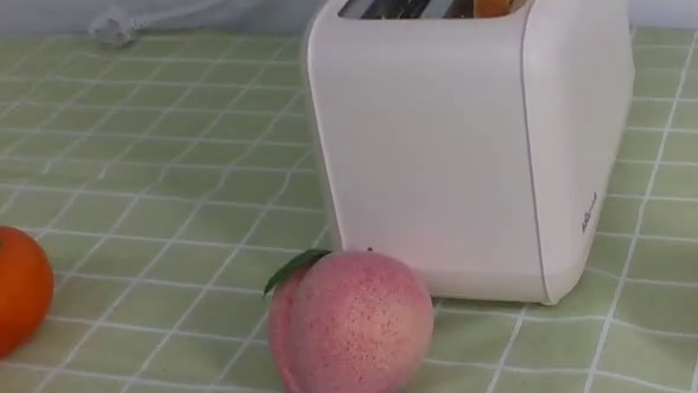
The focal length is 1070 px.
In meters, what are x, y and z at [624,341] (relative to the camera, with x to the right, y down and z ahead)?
(0.140, 0.074, 0.537)

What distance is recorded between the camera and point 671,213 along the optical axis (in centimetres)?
62.1

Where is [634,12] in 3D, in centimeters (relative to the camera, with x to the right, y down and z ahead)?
(22.3, -14.4, 82.3)

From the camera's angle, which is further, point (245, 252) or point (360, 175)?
point (245, 252)

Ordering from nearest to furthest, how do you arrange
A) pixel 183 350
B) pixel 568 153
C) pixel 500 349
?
pixel 568 153 < pixel 500 349 < pixel 183 350

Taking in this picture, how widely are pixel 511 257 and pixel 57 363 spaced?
26.4cm

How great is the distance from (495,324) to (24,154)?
0.44m

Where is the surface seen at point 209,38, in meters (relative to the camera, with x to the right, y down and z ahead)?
(-0.123, -0.141, 0.976)

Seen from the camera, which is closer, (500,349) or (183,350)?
(500,349)

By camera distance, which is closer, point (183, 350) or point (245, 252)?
point (183, 350)

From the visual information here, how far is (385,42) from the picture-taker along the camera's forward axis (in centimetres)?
50.0

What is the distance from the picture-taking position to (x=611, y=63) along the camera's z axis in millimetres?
609

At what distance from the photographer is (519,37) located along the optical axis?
478 mm

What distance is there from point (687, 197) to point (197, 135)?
373 millimetres

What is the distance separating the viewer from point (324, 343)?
19.58 inches

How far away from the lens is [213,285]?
2.148 ft

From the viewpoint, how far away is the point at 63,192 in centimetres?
78.4

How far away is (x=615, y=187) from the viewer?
654 millimetres

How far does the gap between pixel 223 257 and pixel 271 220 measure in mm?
43

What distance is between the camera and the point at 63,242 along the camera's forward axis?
727 mm

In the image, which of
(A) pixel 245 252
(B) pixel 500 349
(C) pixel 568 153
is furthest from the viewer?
(A) pixel 245 252

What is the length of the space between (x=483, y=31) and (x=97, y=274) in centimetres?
32.2

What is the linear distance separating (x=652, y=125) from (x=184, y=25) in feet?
1.54
